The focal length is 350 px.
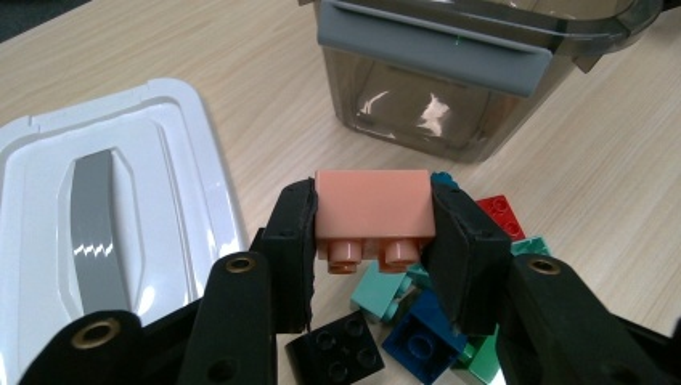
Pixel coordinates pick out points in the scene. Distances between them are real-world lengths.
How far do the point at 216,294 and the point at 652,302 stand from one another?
0.260 metres

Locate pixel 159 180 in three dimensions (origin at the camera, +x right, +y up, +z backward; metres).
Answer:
(-0.127, 0.009, -0.245)

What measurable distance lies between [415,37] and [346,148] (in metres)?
0.132

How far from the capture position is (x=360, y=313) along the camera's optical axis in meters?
0.189

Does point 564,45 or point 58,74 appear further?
point 58,74

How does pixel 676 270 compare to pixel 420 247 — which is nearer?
pixel 420 247

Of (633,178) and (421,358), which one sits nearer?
(421,358)

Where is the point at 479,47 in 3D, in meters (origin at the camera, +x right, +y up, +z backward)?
(0.053, 0.055, -0.131)

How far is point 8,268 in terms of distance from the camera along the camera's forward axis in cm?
21.9

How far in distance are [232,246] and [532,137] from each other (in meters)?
0.232

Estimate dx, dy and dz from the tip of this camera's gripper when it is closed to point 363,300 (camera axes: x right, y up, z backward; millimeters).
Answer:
(3, -49, -68)

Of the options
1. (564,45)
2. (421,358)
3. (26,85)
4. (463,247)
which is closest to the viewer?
(463,247)

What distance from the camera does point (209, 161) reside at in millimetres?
250

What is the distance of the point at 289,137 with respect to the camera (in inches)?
10.59

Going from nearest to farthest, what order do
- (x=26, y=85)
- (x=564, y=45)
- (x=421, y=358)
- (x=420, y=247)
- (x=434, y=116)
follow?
(x=420, y=247) → (x=564, y=45) → (x=421, y=358) → (x=434, y=116) → (x=26, y=85)

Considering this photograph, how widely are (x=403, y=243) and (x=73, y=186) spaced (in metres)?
0.244

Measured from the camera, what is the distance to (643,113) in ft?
0.893

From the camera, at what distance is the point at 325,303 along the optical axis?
8.34 inches

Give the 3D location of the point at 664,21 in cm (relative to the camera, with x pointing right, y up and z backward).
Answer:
(29.7, 15.7, -31.9)

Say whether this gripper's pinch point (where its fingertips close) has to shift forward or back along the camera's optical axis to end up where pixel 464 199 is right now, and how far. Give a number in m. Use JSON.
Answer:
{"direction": "back", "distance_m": 0.021}

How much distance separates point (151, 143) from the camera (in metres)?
0.261

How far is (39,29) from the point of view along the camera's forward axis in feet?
1.098

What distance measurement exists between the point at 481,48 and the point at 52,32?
1.306 ft

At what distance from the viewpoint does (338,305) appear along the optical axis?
211 mm

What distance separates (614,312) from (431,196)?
189 mm

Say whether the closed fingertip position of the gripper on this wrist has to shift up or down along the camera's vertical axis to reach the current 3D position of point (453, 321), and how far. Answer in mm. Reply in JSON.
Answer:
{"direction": "down", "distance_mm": 22}

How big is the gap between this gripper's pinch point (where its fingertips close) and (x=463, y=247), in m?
0.041
